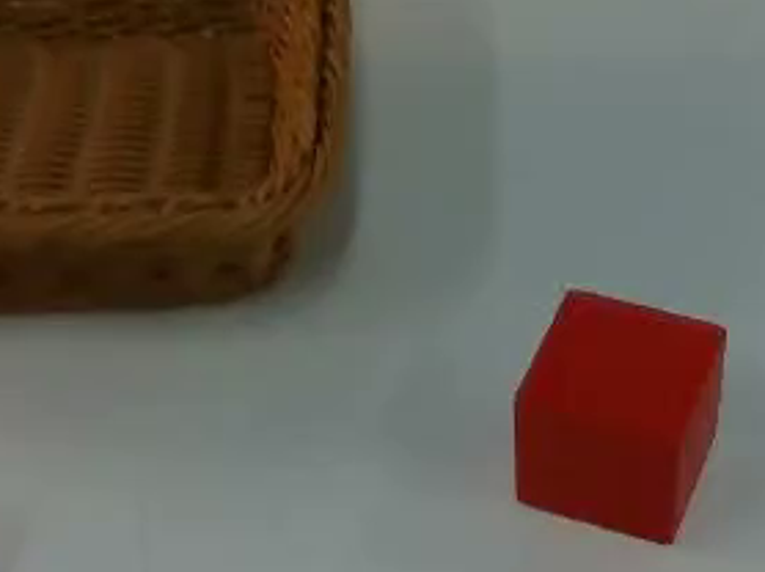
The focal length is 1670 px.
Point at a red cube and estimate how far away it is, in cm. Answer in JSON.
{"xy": [620, 413], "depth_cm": 45.8}
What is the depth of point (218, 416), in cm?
52.4
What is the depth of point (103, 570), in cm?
48.5
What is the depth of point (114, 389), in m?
0.531
